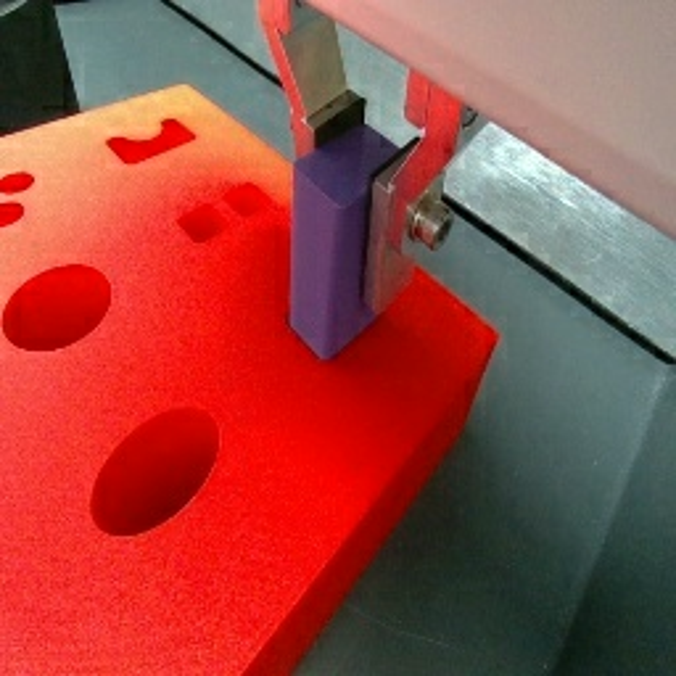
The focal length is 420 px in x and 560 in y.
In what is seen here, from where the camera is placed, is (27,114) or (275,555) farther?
(27,114)

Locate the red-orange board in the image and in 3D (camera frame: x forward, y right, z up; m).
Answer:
(212, 423), at (0.130, -0.037, -0.020)

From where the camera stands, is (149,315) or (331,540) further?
(149,315)

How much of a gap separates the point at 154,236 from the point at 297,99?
0.298ft

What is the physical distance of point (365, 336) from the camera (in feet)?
0.512

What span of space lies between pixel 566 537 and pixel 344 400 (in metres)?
0.112

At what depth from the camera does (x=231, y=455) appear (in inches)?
4.82

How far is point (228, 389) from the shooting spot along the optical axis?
0.446ft

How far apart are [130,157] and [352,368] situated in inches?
5.82

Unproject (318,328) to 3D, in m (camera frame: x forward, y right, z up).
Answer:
(0.143, -0.004, 0.003)

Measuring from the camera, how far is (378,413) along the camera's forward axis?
0.137 m

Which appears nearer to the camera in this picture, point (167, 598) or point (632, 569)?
point (167, 598)

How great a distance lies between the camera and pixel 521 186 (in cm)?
28.2

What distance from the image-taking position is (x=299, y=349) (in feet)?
0.491

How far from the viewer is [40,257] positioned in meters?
0.161

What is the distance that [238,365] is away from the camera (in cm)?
14.3

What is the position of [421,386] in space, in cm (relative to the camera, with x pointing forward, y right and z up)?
(14.5, 3.2, -1.2)

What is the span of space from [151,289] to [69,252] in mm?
35
